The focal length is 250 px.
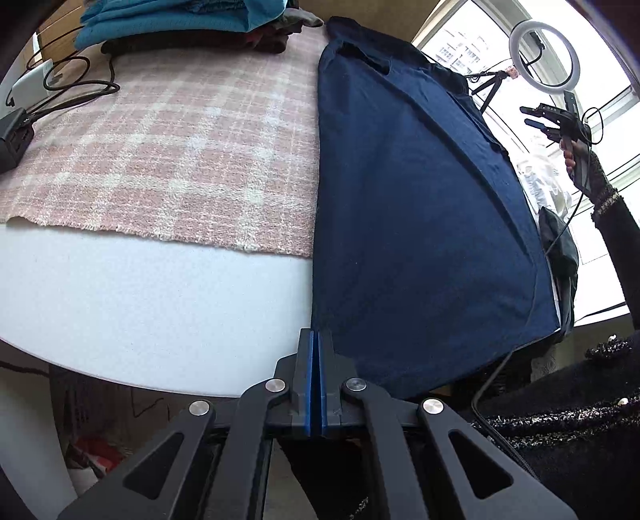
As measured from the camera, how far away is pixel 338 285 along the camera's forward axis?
145mm

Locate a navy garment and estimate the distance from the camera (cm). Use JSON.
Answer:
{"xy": [420, 223], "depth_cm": 18.9}

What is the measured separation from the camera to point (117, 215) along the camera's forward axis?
106 millimetres

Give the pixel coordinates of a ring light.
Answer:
(545, 57)

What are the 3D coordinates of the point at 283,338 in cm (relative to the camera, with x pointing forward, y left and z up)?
(12.7, 1.7, -3.5)

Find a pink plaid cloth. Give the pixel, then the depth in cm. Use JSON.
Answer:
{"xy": [168, 159], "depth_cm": 12.7}

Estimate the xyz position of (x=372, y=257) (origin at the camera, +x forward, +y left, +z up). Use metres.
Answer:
(0.161, -0.037, 0.010)

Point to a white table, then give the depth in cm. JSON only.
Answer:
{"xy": [140, 303], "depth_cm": 10.2}

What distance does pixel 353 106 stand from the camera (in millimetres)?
212

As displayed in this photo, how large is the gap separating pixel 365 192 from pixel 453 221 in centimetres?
10.0

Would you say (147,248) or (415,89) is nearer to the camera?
(147,248)

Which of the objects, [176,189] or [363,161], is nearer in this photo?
[176,189]

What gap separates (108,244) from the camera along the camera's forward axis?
0.101 metres

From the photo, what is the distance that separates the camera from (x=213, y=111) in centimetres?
15.0

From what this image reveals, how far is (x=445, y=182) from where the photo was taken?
0.226 meters

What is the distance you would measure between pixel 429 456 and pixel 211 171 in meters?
0.175

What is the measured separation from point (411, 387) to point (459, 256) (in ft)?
0.409

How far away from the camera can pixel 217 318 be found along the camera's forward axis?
0.383 feet

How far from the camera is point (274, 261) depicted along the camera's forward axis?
13.7 centimetres

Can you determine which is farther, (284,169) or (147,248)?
(284,169)

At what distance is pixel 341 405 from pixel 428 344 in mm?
113
